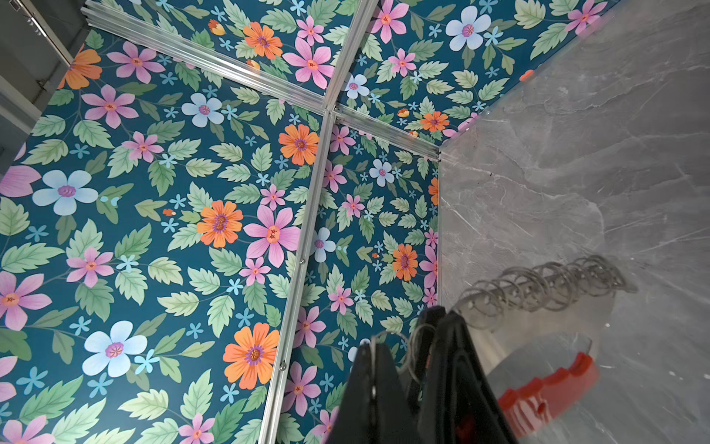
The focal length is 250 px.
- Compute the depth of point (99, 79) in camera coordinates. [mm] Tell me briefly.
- From where the picture was taken, point (99, 79) is about 543 mm away.
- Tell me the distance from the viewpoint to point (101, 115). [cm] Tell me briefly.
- Point (101, 115) has a depth from the camera of 52.9 cm.
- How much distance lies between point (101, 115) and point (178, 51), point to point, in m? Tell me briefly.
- A straight line from point (101, 115) to point (178, 51) would be 0.218 m long.
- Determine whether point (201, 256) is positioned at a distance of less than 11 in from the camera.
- Nope.
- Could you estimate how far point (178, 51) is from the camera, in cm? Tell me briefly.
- Point (178, 51) appears at a camera distance of 60.8 cm.
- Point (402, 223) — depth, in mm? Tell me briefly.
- The depth of point (402, 223) is 790 mm.
